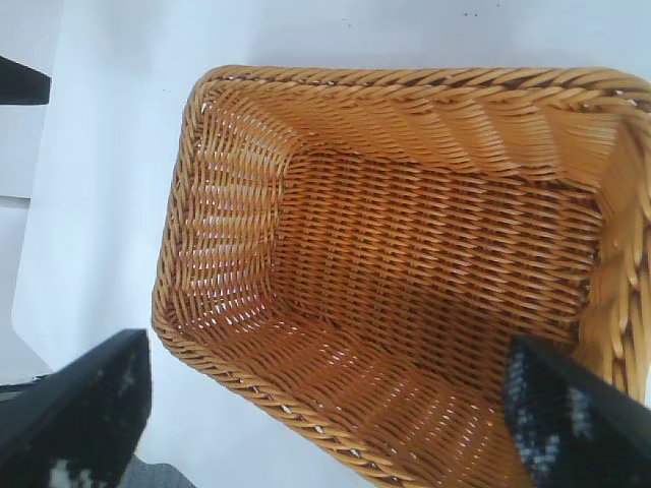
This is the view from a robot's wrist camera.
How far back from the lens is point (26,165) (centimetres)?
70.0 cm.
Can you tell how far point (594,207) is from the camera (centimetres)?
27.6 cm.
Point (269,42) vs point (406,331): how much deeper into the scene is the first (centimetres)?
9.6 cm.
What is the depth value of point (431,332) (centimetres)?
33.0 cm.
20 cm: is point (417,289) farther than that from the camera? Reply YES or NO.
YES.
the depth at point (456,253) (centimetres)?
32.0 cm.
